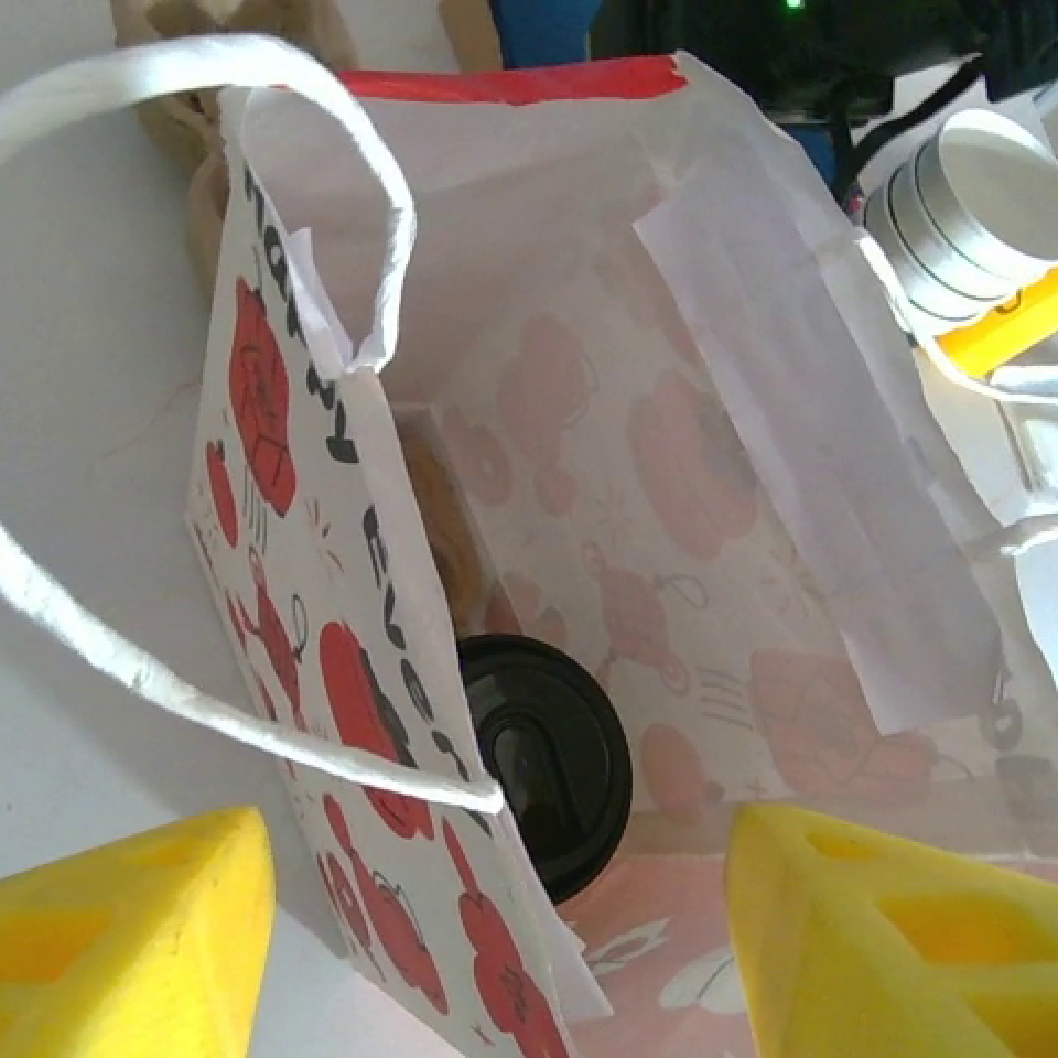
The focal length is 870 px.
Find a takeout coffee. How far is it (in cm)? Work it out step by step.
Pixel: (549, 761)
Endpoints: (501, 634), (609, 861)
Size in pixels = sqrt((609 - 501)**2 + (861 - 634)**2) = 251 px
Actual size ~ 8.2 cm
Distance = focal length * actual size / size in pixels = 870 * 8.2 / 251 = 28.4 cm
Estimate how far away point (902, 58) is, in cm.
27.5
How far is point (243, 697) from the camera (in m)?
0.374
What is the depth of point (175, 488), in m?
0.394
